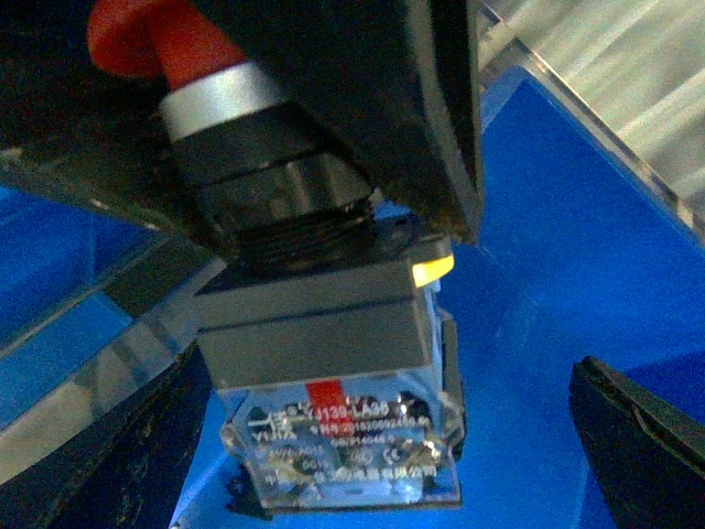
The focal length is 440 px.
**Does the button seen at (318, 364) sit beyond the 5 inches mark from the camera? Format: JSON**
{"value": false}

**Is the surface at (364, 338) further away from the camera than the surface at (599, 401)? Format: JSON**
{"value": false}

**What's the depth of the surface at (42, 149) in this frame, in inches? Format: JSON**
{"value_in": 2.4}

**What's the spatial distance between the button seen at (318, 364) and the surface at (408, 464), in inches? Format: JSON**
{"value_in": 1.0}

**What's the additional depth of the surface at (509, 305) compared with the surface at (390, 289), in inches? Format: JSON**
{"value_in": 17.1}

